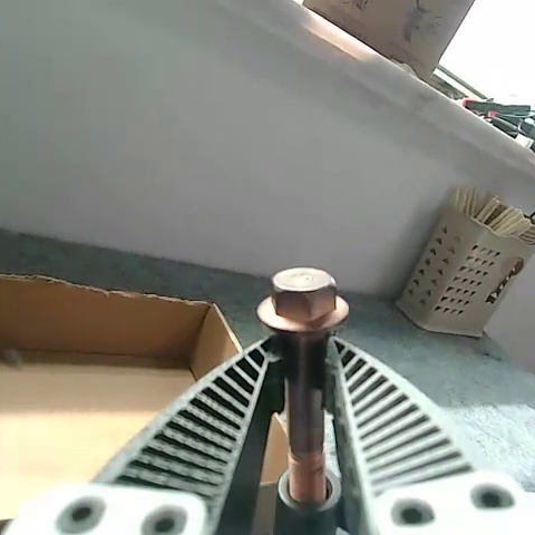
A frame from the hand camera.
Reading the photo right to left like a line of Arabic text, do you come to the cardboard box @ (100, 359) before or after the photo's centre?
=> after
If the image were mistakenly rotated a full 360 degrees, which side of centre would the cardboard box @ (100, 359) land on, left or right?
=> left
